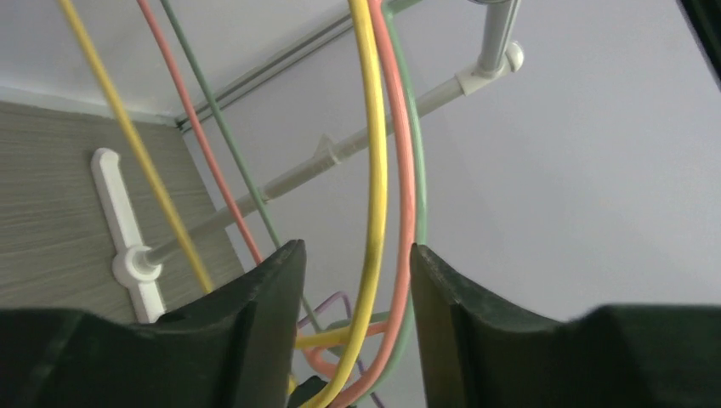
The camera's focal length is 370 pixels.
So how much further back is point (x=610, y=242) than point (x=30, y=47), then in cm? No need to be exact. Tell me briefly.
Just about 21 centimetres.
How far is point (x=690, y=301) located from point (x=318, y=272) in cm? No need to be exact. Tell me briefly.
~69 centimetres
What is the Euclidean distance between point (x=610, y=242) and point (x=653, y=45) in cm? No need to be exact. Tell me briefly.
Roughly 35 centimetres in a straight line.
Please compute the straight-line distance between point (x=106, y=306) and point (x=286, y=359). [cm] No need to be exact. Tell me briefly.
48 centimetres
